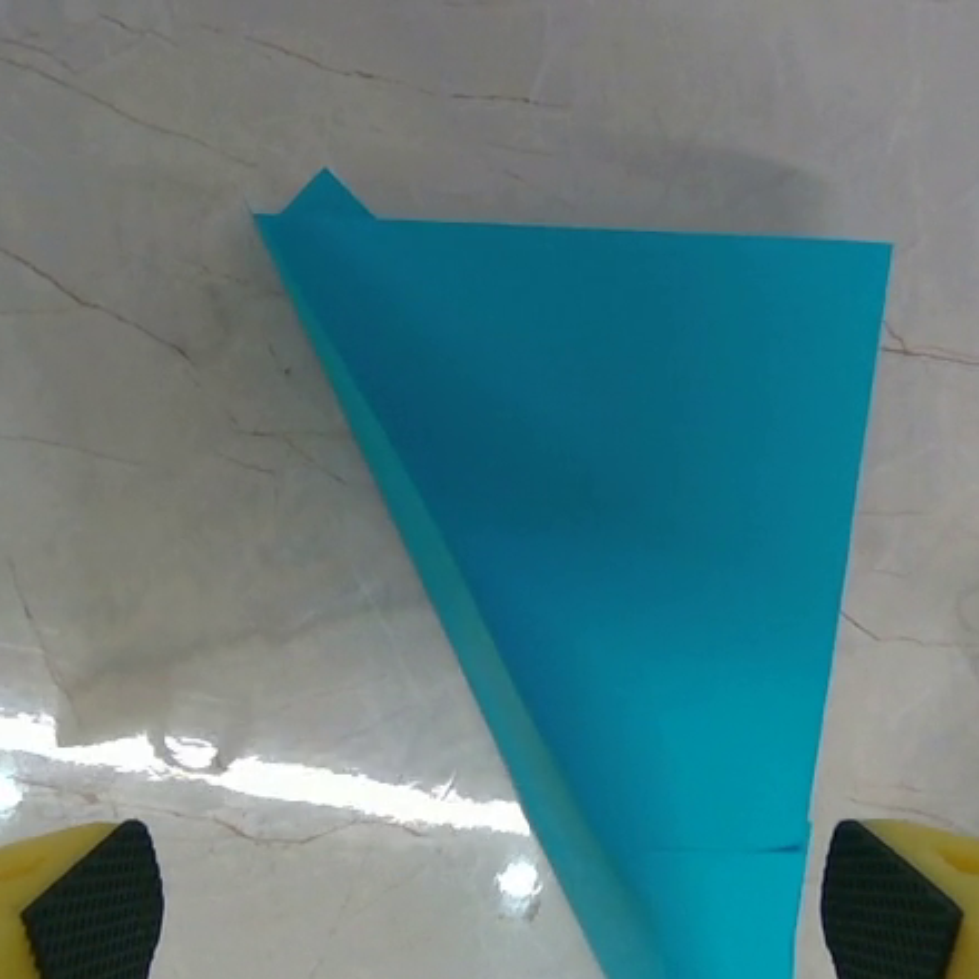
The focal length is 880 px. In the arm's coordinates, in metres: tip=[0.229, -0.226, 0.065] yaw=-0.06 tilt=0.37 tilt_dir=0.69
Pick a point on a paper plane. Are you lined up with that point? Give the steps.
Paper plane: at (650, 579)
Where the gripper would land: (401, 700)
Gap right in the image ≈ 0.041 m
Gap up in the image ≈ 0.017 m
Image right, in the arm's axes = (cos(yaw), sin(yaw)) = (cos(-0.06), sin(-0.06)) = (0.998, -0.060)
Image up, in the arm's axes = (-sin(yaw), cos(yaw)) = (0.060, 0.998)
Move = gap right · image right + gap up · image up = 0.041 · (0.998, -0.060) + 0.017 · (0.060, 0.998) = (0.042, 0.015) m
Goal = tip + move = (0.229, -0.226) + (0.042, 0.015) = (0.271, -0.211) m
Distance to move = √(0.042² + 0.015²) = 0.045 m
Lined up (within 0.02 m)? 0.045 ≥ 0.02, so no
